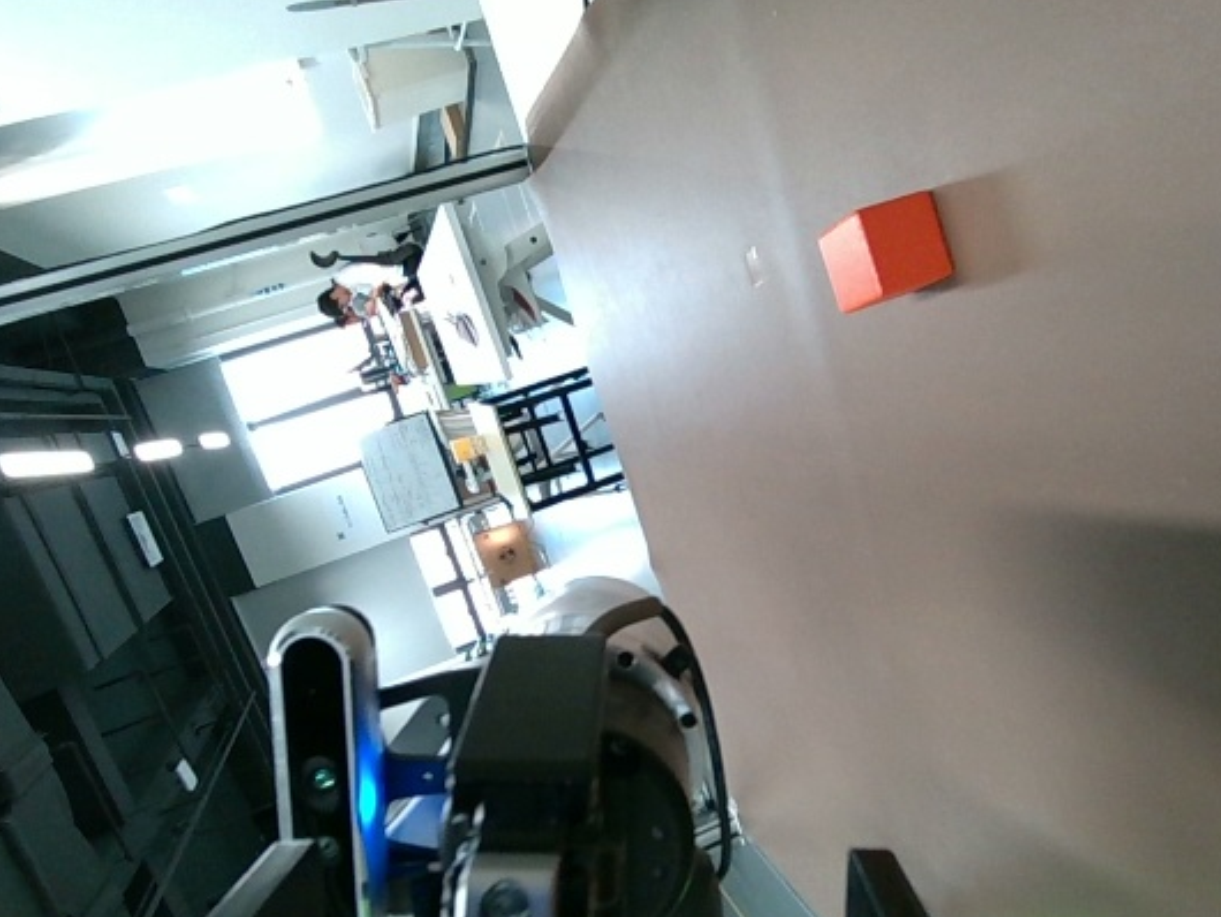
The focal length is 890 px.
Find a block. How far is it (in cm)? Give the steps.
Position in the image: (885, 252)
Opposite edges: (828, 269), (940, 232)
Size in the image = √((940 − 828)² + (269 − 232)²) = 118 px
Real size ≈ 6.3 cm
Depth = focal length × real size / size in the image = 890 × 6.3 / 118 = 47.5 cm
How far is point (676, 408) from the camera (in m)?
1.017
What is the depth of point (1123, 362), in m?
0.402
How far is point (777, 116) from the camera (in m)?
0.598
